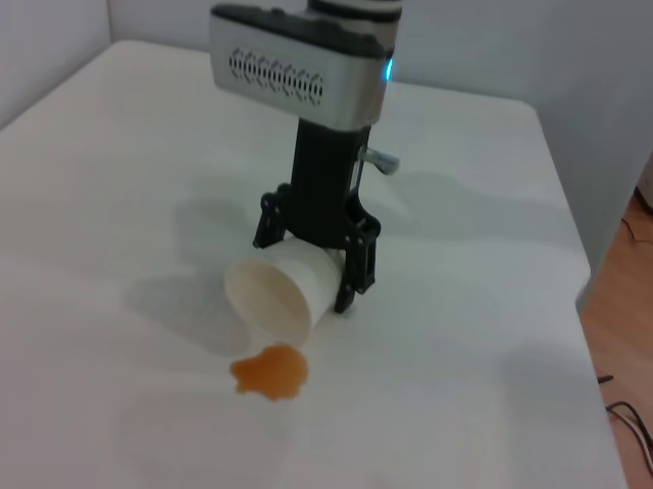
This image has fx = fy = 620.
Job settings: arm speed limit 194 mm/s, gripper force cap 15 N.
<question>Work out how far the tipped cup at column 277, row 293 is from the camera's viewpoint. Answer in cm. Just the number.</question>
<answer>44.6</answer>
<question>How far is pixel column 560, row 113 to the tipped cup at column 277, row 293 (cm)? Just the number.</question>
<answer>61.4</answer>
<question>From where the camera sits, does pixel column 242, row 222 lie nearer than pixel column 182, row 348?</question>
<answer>no</answer>
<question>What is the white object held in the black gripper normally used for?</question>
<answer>Holding drinks</answer>
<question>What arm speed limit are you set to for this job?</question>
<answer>194 mm/s</answer>
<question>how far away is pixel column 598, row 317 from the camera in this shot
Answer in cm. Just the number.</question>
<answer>181.1</answer>
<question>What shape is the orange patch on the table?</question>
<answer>An irregular blob</answer>
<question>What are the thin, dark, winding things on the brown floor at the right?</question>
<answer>They look like cables lying on the floor.</answer>
